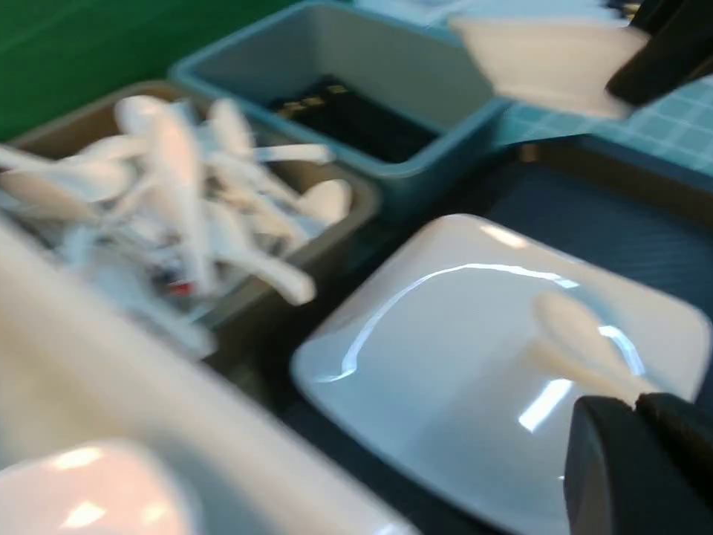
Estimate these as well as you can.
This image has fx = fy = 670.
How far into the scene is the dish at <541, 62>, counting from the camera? roughly 318 millimeters
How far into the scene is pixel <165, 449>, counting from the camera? roughly 384 millimeters
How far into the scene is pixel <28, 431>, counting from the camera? roughly 479 millimeters
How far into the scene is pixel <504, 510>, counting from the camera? roughly 407 millimeters
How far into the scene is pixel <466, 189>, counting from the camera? roughly 653 millimeters
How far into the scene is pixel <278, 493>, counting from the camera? roughly 295 millimeters
